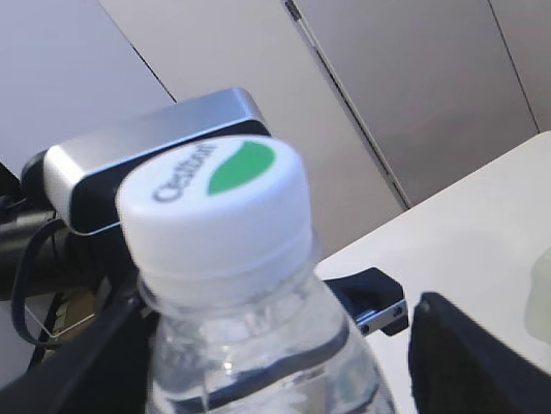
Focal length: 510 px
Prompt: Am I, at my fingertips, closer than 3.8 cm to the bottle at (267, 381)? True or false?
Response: true

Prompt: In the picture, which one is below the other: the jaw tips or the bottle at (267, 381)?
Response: the bottle at (267, 381)

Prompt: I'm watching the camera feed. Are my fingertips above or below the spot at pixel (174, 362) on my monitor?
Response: above

